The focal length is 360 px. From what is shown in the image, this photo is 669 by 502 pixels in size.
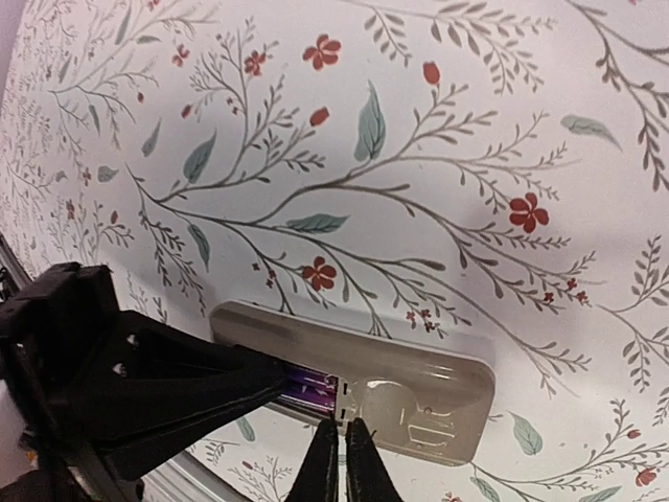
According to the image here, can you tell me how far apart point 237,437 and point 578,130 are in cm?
23.7

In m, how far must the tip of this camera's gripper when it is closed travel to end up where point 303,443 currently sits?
0.099

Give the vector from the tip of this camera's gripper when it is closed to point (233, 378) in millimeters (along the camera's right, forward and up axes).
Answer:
(-40, 32, 3)

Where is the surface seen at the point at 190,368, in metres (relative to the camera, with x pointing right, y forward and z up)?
(-0.064, 0.143, -0.053)

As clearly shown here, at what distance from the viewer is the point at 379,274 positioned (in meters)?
0.141

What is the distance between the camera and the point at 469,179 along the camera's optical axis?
121 mm

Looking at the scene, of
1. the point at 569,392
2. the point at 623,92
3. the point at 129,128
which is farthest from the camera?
the point at 129,128

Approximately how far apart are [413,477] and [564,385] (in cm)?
8.6

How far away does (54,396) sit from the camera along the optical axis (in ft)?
0.291

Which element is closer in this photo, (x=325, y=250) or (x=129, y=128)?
(x=325, y=250)

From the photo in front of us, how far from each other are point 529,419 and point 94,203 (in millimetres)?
303

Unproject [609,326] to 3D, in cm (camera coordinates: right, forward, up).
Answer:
(10.3, 10.5, -2.9)

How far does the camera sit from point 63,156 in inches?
9.70

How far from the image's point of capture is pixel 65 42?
23.5 cm

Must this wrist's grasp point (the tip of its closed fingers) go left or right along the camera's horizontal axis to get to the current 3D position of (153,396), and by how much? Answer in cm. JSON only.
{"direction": "left", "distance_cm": 6.3}

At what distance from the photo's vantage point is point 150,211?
0.196 meters

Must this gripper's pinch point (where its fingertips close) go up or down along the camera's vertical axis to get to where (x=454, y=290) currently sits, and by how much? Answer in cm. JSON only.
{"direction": "up", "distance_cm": 3.7}

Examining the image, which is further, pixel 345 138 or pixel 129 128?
pixel 129 128

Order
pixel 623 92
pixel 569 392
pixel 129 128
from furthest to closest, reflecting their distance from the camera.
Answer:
pixel 129 128, pixel 569 392, pixel 623 92

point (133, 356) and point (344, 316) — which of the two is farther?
point (344, 316)

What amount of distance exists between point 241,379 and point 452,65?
5.57 inches

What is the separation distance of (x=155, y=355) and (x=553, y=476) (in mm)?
191

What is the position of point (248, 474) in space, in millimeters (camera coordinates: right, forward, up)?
(-59, 201, -150)

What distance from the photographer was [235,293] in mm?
175

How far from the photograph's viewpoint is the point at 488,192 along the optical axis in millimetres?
119

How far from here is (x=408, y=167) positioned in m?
0.130

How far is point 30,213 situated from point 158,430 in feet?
1.183
